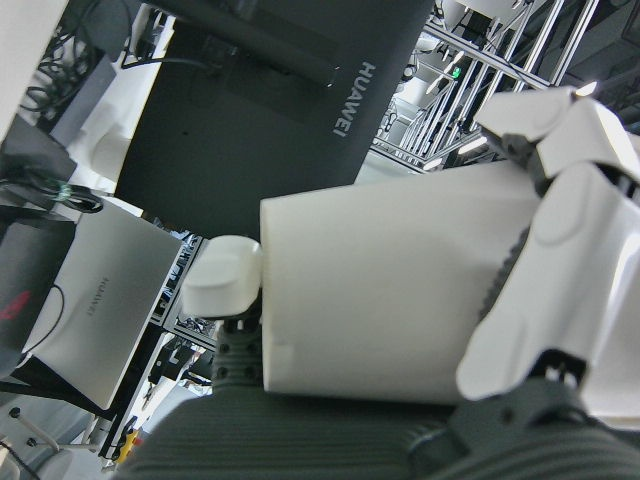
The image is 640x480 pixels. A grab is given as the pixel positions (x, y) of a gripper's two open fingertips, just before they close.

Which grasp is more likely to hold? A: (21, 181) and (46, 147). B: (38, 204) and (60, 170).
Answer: B

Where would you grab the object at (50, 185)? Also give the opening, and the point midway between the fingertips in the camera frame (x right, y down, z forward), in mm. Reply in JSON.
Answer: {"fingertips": [[43, 206], [58, 170]], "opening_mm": 51, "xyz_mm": [-351, -72, 602]}

